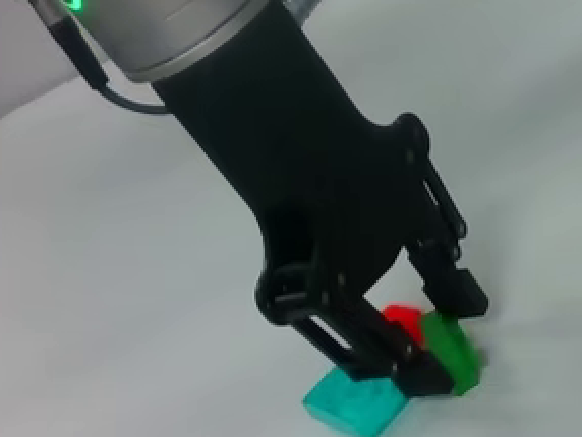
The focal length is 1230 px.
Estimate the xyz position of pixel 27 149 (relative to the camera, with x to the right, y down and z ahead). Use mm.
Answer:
(-158, -42, 776)

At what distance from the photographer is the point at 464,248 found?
48.6 centimetres

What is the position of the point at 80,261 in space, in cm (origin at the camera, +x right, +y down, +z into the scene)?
(-10.4, 2.1, 63.3)

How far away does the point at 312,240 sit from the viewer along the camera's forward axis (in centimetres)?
36.9

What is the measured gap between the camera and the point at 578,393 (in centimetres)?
39.8

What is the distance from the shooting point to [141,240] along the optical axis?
620mm

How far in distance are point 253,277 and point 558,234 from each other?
0.476ft

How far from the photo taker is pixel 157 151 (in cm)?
68.8

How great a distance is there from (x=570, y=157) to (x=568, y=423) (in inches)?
5.62

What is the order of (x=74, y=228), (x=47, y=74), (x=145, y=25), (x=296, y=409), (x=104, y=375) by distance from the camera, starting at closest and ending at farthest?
(x=145, y=25), (x=296, y=409), (x=104, y=375), (x=74, y=228), (x=47, y=74)

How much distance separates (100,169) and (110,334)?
0.521 ft

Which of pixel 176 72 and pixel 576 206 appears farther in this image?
pixel 576 206

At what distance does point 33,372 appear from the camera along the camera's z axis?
57.6 centimetres

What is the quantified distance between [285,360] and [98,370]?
101 millimetres

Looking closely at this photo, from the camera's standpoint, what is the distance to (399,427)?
428 mm

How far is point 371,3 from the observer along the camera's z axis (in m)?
0.70

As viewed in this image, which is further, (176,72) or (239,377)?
(239,377)

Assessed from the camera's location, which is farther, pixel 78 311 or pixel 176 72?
pixel 78 311

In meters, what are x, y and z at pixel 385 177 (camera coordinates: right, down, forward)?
(0.029, -0.013, 0.382)

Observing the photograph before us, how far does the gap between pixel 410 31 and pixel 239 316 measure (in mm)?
206

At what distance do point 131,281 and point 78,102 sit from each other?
0.764 feet

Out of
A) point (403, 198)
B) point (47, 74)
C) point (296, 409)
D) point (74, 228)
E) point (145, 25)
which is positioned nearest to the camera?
point (145, 25)

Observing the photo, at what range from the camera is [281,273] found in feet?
1.22
